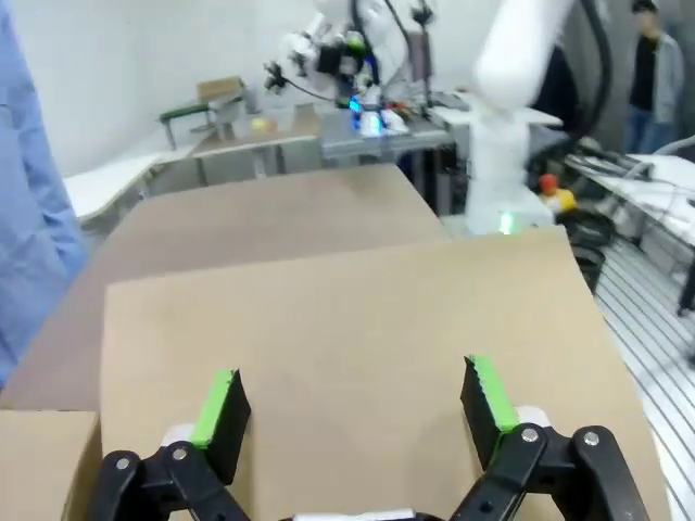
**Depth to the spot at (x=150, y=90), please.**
299 centimeters.

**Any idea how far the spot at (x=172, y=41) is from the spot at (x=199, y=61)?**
33 centimeters.

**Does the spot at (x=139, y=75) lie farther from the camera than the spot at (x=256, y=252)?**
Yes.

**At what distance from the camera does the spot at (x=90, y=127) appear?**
205 centimeters.

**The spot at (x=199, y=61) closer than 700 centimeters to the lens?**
Yes.

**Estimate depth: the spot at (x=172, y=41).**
284 centimeters.

